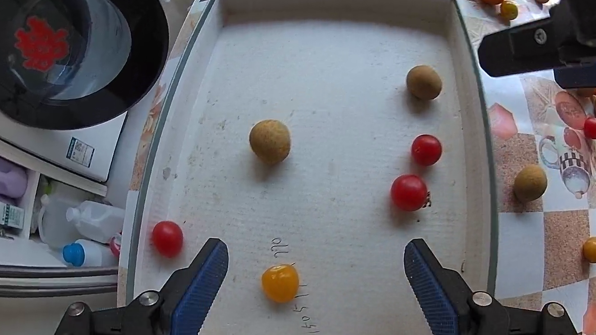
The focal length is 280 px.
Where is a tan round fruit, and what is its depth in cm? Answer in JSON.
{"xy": [268, 135], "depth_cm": 16.1}
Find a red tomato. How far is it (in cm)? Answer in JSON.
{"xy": [409, 190], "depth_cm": 15.2}
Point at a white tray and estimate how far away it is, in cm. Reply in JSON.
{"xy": [318, 56], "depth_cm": 20.5}
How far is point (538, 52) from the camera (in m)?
0.07
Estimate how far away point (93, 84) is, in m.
0.53
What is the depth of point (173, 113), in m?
0.17
